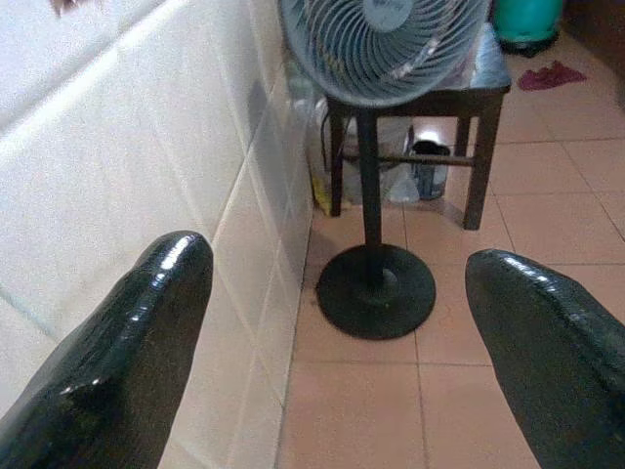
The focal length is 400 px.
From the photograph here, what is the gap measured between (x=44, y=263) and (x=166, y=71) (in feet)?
0.706

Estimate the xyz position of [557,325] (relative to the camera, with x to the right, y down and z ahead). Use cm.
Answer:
(4.0, 1.5, 6.6)

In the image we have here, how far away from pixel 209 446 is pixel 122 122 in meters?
0.367

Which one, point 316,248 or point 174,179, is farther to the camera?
point 316,248

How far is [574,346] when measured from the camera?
0.062 meters

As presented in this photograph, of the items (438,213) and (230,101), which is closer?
(230,101)

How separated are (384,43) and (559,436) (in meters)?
0.496

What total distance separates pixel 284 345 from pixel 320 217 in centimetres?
44.2

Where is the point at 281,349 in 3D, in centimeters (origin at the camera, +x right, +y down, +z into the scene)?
(-7.0, 23.0, 79.3)

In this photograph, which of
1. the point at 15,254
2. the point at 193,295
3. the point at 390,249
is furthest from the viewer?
the point at 390,249

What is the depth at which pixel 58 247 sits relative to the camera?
9.65 inches

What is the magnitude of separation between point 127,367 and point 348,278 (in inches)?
36.14

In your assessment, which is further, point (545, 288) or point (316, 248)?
point (316, 248)

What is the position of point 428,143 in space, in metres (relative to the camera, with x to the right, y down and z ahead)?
(0.309, -0.252, 1.104)

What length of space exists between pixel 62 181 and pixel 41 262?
0.052 meters

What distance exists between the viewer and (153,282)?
74 millimetres

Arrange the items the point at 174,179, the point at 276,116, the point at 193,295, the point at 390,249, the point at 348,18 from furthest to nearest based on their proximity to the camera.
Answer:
the point at 390,249, the point at 276,116, the point at 348,18, the point at 174,179, the point at 193,295

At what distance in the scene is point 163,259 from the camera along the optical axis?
0.269ft

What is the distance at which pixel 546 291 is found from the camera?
2.80 inches

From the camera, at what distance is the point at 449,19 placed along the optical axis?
47.0 cm

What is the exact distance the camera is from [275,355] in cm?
75.2

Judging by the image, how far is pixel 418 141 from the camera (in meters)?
1.105

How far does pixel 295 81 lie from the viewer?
88.6 cm
